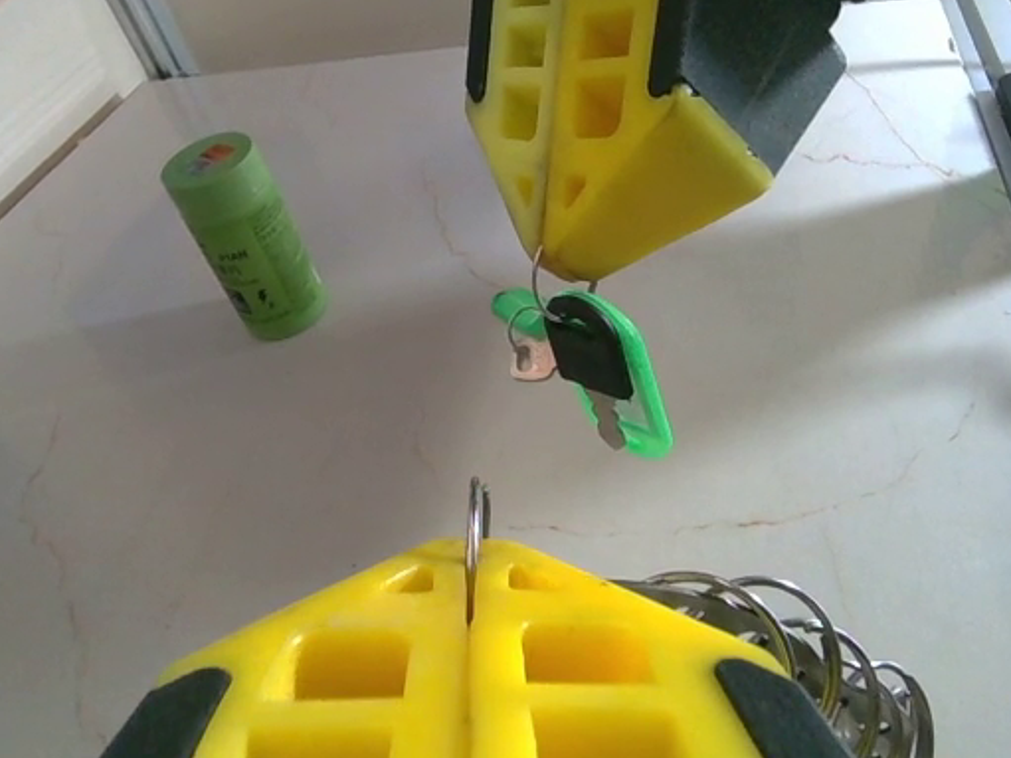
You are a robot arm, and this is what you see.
With respect to the green cylinder, where is the small silver key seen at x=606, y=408 in depth from the camera: farther or closer? closer
Given the small silver key, is the green cylinder down or up from it in the picture? up
If the fingers spread to 87 mm, is the green cylinder narrow enough for them? Answer yes or no. yes
From the camera's view, to reach the small silver key, which way must the green cylinder travel horizontally? right
